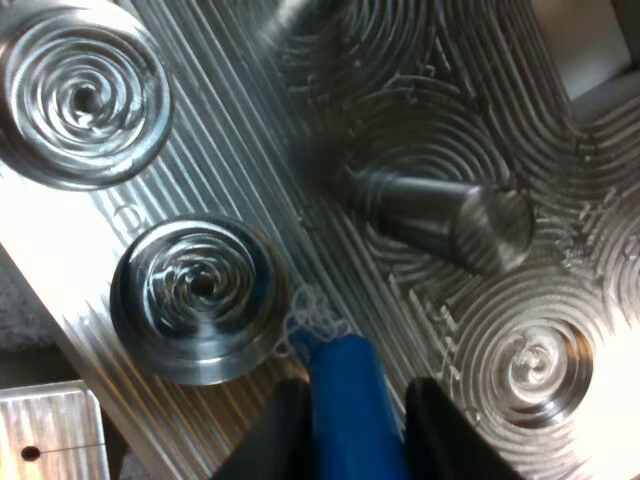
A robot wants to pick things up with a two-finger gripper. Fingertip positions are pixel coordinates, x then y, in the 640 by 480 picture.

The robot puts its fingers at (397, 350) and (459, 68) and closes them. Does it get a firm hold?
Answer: Yes

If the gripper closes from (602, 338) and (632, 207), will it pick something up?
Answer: No

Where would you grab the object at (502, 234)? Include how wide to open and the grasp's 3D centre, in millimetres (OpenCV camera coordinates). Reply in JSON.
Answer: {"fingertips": [[400, 297], [456, 126]], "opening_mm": 40, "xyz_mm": [22, -8, 136]}

